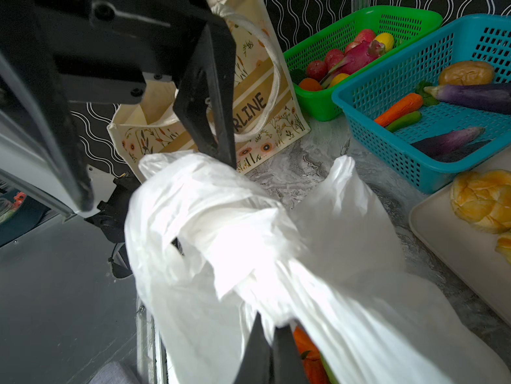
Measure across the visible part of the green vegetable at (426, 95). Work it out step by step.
True size ≈ 5.7 cm
Edges: (421, 81), (431, 106)
Size in the image = sqrt((431 - 421)^2 + (106 - 81)^2) = 27 px
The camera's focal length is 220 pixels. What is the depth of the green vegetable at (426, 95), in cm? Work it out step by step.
Distance = focal length * true size / size in the image = 220 * 5.7 / 27 = 46.4 cm
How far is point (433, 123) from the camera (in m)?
0.444
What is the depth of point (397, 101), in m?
0.488
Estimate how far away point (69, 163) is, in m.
0.079
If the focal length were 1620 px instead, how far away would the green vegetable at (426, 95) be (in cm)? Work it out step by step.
Distance = focal length * true size / size in the image = 1620 * 5.7 / 27 = 342.0 cm
